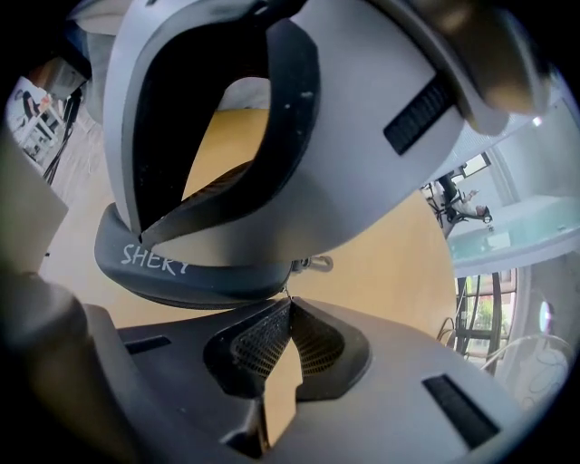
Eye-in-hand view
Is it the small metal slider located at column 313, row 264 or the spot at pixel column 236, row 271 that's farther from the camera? The small metal slider located at column 313, row 264.
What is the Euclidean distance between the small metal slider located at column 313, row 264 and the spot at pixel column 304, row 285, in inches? 0.9 in.
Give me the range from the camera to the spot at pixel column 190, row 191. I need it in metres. 0.121 m.
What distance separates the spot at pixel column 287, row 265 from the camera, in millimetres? 89 mm.
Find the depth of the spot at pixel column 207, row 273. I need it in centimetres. 6.3 cm.
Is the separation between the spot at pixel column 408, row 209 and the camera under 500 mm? Yes.
